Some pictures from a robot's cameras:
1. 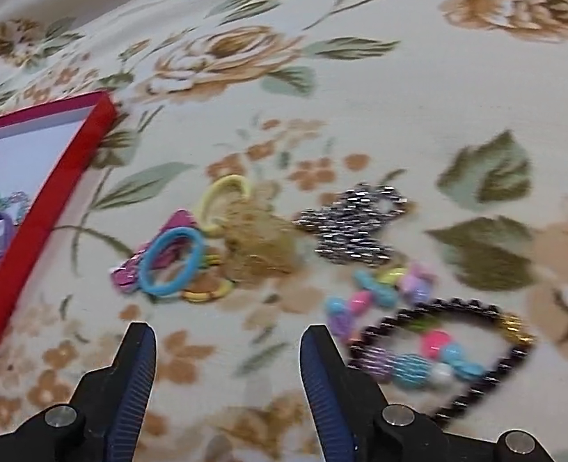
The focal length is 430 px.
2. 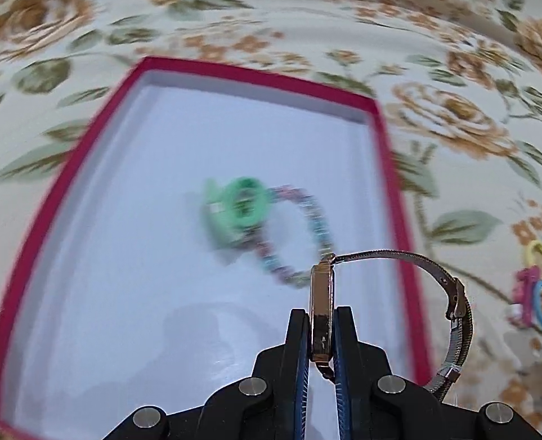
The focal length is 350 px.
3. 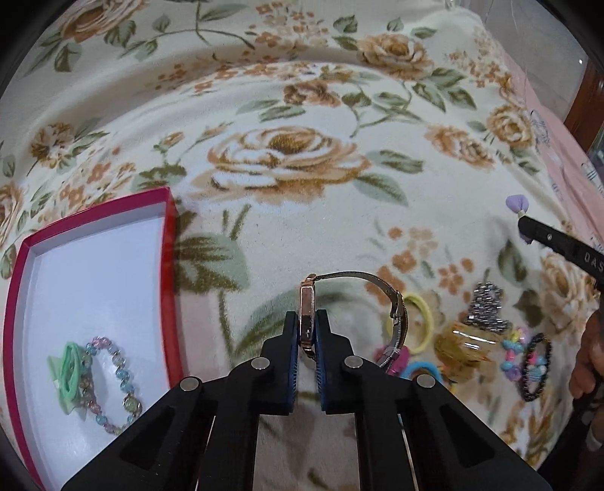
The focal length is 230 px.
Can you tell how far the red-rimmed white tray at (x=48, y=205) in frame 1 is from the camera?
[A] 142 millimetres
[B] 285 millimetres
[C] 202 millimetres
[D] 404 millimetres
B
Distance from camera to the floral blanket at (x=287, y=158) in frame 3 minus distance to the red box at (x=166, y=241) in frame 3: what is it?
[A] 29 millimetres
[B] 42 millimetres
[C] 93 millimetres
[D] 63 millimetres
D
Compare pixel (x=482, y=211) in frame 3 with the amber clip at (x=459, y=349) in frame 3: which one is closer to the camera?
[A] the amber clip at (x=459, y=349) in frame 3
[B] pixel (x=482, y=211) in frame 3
A
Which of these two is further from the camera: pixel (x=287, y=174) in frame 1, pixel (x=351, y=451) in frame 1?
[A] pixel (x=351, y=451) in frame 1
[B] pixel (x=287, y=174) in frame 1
B
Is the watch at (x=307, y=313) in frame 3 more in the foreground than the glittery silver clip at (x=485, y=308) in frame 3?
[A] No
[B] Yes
B
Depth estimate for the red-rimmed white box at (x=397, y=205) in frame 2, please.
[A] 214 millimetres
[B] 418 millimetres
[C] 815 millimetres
A
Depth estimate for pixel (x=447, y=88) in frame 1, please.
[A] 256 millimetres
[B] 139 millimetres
A
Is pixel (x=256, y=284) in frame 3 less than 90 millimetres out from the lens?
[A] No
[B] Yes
A
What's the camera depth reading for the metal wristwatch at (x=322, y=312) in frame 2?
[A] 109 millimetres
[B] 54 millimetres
A
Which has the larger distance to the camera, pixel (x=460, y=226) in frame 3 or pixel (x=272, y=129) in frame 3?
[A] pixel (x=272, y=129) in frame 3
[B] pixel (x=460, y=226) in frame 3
A
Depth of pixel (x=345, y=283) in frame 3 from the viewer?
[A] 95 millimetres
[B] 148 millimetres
B
